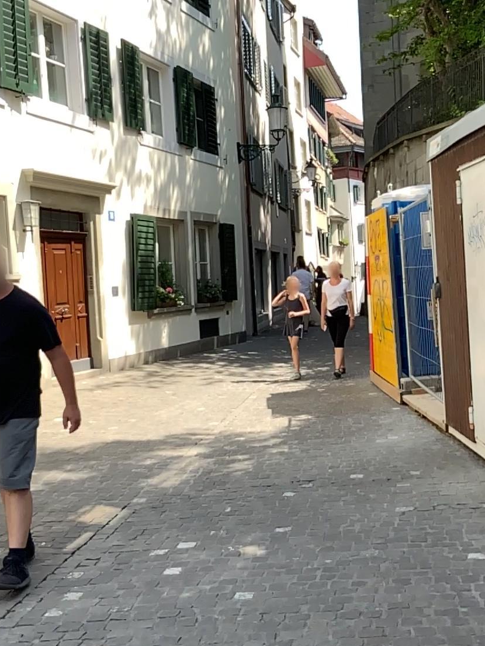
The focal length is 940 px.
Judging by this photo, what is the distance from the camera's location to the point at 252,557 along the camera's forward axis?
4.94 meters

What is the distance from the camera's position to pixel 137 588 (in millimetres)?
4606

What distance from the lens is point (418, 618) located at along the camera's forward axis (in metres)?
3.90

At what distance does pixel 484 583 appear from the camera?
4230mm
